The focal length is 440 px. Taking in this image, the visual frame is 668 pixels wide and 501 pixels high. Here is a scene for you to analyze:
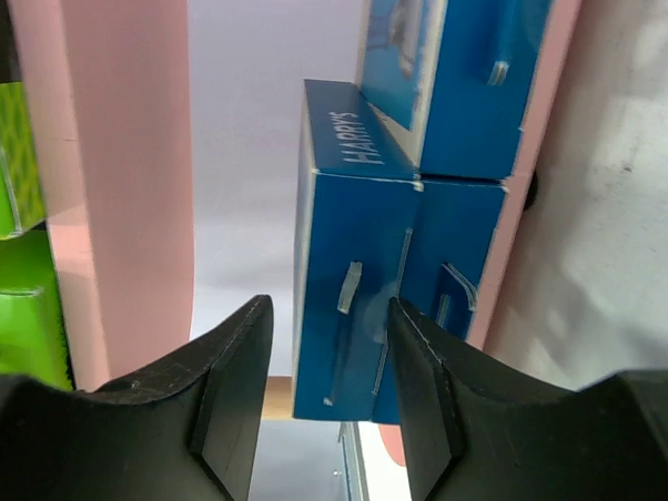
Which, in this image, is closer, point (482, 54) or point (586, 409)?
point (586, 409)

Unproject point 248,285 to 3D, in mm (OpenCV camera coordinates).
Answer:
(-103, 42, 525)

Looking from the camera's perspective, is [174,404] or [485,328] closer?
[174,404]

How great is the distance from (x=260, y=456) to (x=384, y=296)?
632 mm

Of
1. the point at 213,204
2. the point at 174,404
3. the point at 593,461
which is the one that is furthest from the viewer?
the point at 213,204

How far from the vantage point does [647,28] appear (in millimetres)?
130

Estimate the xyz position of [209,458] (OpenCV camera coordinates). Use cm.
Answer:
(-2.3, 3.8, 7.9)

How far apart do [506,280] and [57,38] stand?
0.657 feet

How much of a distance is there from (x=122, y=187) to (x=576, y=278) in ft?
0.618

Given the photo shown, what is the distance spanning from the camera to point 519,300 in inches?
7.60

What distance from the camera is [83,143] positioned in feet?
0.501

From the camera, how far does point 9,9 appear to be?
12.9cm

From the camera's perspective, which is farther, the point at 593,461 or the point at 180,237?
the point at 180,237

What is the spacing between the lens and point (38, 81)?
139 millimetres

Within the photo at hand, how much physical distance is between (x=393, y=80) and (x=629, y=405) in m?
0.176

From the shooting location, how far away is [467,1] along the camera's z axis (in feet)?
0.403

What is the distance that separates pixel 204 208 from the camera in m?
0.476

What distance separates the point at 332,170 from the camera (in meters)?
0.130

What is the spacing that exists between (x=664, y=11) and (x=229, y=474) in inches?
6.64

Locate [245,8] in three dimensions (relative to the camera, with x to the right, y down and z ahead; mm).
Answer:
(-81, -221, 392)

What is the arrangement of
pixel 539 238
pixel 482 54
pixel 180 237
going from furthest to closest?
1. pixel 180 237
2. pixel 539 238
3. pixel 482 54

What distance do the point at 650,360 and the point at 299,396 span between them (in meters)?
0.115

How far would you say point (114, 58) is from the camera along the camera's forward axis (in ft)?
0.572
